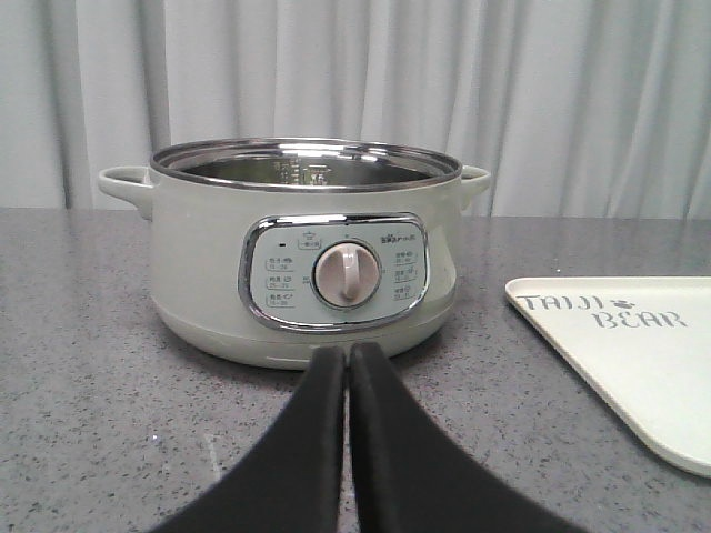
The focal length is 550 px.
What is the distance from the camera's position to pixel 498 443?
1.033ft

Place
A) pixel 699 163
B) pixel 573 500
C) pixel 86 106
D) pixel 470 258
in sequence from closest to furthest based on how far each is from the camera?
pixel 573 500, pixel 470 258, pixel 86 106, pixel 699 163

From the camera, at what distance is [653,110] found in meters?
0.790

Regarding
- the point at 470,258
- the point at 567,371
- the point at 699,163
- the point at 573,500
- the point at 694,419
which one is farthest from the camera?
the point at 699,163

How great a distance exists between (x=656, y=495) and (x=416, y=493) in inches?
10.96

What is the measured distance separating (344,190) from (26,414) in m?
0.229

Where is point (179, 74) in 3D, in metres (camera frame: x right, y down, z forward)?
(-0.216, -0.223, 0.732)

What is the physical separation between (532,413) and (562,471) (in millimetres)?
51

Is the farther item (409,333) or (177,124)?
(177,124)

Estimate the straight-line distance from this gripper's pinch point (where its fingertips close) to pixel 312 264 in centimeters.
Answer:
20.3

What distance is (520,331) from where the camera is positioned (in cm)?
45.3

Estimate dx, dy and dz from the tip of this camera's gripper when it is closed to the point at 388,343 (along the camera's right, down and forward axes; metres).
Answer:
(0.030, 0.036, 0.239)

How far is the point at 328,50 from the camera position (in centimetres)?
75.3

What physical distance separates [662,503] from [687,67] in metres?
0.729

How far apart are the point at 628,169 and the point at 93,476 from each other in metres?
0.802

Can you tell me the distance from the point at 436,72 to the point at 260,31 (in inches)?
9.72

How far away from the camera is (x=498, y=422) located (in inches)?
13.13

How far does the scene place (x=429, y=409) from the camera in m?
0.344

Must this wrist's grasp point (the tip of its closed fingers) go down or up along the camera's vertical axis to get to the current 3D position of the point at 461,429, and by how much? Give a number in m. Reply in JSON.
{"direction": "down", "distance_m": 0.080}

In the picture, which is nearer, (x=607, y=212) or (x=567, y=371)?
(x=567, y=371)

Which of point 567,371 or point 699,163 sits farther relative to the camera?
point 699,163

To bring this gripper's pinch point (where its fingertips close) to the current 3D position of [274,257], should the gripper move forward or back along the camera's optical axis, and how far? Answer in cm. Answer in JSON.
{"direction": "forward", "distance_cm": 20.0}

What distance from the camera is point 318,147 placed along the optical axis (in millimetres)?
537

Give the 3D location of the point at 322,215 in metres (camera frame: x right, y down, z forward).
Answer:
(-0.012, -0.016, 0.322)

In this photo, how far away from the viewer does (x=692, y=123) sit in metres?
0.819

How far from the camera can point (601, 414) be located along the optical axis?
0.344 m

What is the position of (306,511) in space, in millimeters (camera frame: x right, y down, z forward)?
(-4, 30, 62)
